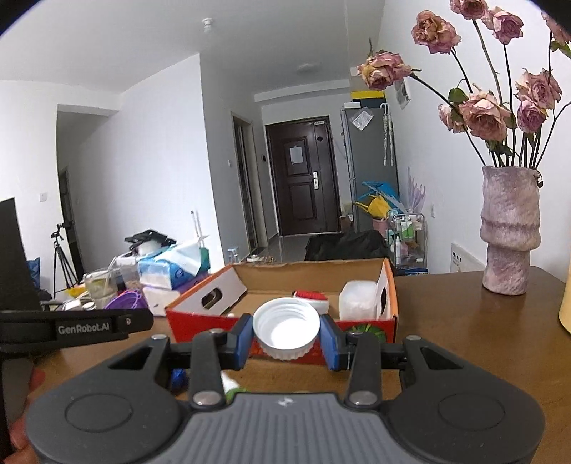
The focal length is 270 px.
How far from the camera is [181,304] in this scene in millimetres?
405

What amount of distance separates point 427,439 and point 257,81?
4.560 metres

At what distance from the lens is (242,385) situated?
0.297 meters

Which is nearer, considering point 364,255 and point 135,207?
point 364,255

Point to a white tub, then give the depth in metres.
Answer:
(359, 300), 0.310 metres

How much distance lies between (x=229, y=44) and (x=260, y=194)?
238.9cm

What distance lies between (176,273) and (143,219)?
3.011 meters

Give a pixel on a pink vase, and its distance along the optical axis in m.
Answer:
(509, 232), 0.344 m

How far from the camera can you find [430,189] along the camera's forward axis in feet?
5.330

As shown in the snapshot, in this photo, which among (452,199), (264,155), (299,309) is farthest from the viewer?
(264,155)

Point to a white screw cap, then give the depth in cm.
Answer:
(286,330), 13.4 cm

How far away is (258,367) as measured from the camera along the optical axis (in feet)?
1.089

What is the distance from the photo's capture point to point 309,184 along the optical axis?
4.673 metres

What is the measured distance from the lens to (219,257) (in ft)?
9.654

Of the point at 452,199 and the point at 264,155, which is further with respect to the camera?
the point at 264,155

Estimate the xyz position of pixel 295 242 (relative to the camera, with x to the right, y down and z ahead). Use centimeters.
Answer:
(14.8, -24.5, 438.2)

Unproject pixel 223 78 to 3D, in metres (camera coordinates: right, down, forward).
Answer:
(-0.857, -2.419, 2.923)

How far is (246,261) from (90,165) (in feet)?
9.258

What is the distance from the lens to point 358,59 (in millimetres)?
2682

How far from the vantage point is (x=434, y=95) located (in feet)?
3.778
